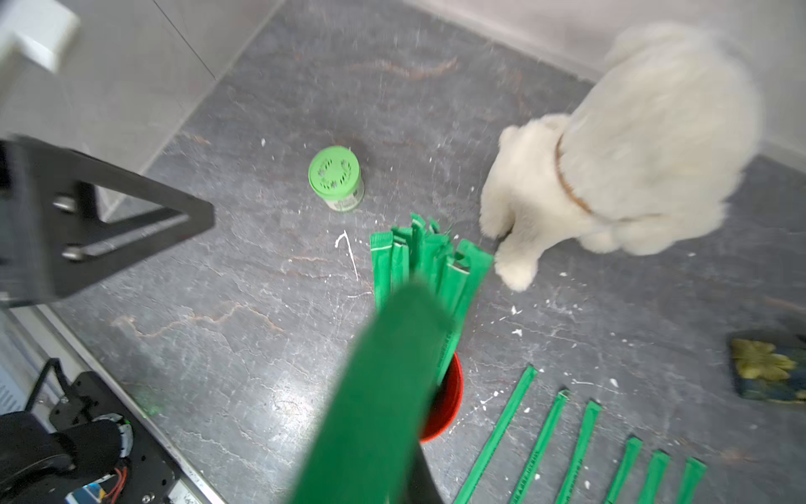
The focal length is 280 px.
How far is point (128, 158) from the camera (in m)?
0.48
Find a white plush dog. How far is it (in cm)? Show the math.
Location: (617, 175)
Opposite edges: (591, 90), (654, 253)
Size in pixels = sqrt((654 - 591)^2 + (253 - 90)^2) = 175 px
True size: about 12.2 cm
Depth = focal length * true size / size in pixels = 280 * 12.2 / 175 = 19.5 cm
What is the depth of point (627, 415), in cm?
31.2
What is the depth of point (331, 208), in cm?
40.6
